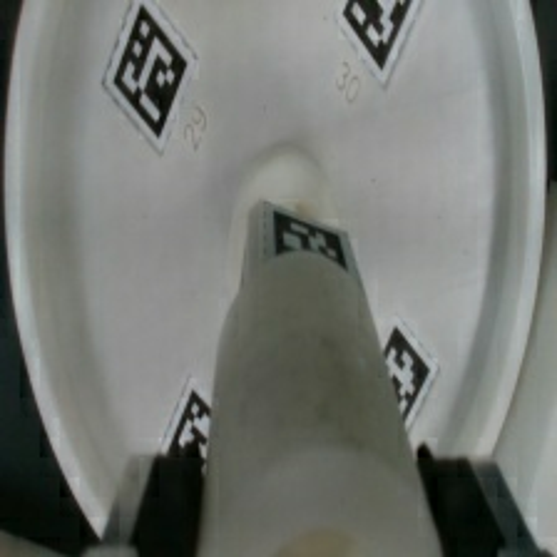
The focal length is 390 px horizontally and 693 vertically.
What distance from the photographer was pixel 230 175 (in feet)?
0.51

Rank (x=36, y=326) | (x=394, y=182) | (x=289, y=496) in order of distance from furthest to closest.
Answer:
1. (x=394, y=182)
2. (x=36, y=326)
3. (x=289, y=496)

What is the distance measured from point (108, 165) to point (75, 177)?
0.01 meters

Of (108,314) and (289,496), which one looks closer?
(289,496)

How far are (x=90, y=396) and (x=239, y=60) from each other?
0.300ft

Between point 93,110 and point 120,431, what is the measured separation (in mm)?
69

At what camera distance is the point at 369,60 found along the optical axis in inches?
5.94

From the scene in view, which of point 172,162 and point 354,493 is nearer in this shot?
point 354,493

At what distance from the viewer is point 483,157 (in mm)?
160

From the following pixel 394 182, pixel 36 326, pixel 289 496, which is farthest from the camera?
pixel 394 182

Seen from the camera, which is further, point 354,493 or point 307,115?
point 307,115

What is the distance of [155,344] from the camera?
0.15 meters

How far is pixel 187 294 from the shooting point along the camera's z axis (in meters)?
0.16

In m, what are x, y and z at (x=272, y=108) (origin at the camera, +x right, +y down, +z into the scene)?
(-0.004, -0.037, 0.155)

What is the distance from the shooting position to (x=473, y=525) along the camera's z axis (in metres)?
0.07

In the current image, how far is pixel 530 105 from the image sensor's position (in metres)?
0.15

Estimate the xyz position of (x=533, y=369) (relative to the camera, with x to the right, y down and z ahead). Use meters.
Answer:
(0.101, 0.022, 0.158)

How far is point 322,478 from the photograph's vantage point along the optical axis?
6.1 centimetres

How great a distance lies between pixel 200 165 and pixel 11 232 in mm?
64

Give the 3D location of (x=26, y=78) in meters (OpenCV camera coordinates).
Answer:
(-0.083, -0.035, 0.127)

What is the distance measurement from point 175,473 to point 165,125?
0.09 m

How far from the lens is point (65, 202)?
13.9cm

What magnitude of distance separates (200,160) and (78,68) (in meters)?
0.04
